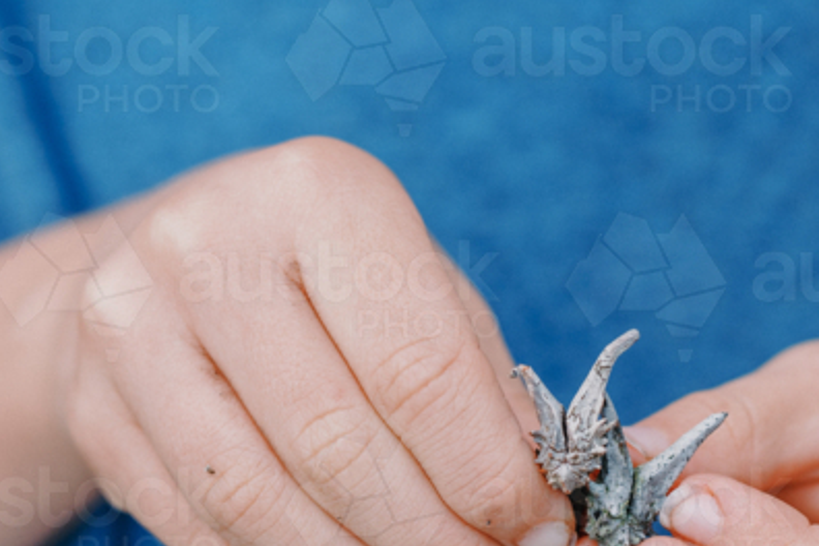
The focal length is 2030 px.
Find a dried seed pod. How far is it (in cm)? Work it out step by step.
Location: (604, 458)
Edge pixels: (530, 367), (646, 538)
Span in pixels = √((646 − 530)² + (538 − 367)²) = 207 px
True span ≈ 3.9 cm
Depth = focal length × true span / span in pixels = 2030 × 3.9 / 207 = 38.2 cm
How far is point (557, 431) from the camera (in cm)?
38.4
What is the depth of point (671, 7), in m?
0.46
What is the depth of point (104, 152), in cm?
46.9
